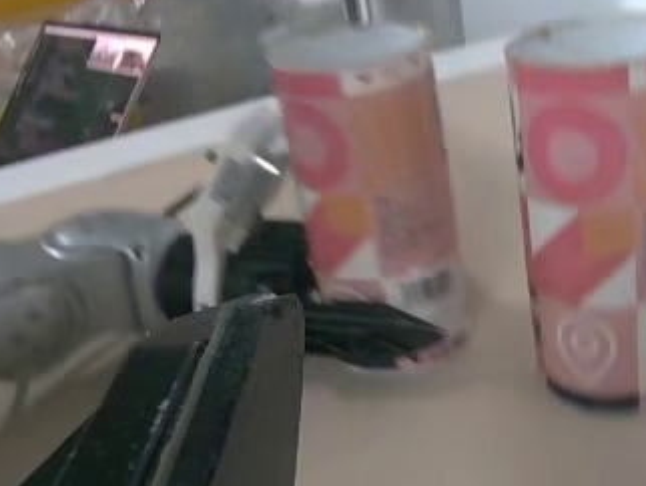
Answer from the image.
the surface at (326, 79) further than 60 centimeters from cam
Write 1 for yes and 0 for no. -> 0
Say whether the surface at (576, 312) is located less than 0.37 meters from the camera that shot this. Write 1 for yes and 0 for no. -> 1
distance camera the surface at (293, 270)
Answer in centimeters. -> about 37.8 centimeters
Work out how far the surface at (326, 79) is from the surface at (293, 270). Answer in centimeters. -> about 10.0 centimeters
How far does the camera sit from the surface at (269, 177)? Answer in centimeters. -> about 37.0 centimeters
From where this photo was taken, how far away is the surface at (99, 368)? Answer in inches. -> about 16.1 inches
